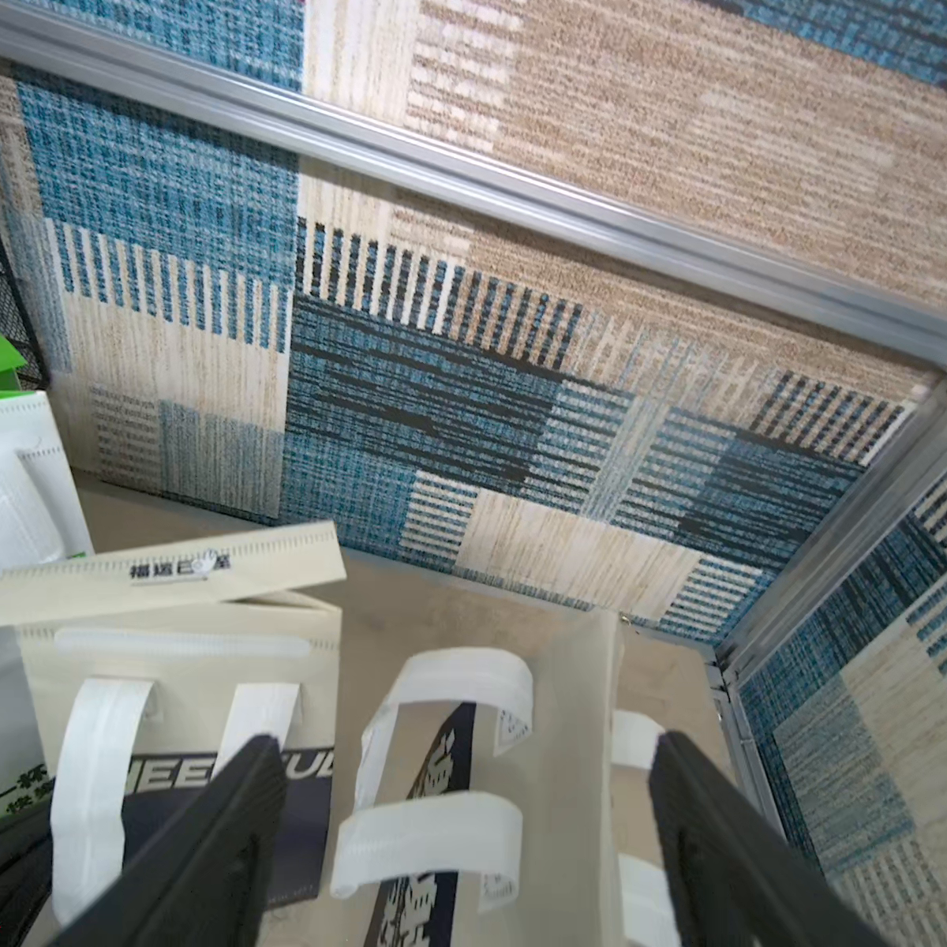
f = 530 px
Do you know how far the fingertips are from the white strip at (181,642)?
About 16.8 centimeters straight-line.

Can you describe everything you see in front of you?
I see several cream and white bags with white strap handles and dark printed panels, sitting on a tan surface. Behind them and to the right are panels with a blue, beige and cream patchwork pattern, held in silvery metal framing. Two dark, blurry gripper fingers show at the bottom of the view.

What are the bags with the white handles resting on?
The bags are resting on a flat tan surface.

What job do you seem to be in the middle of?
Probably picking up a bag

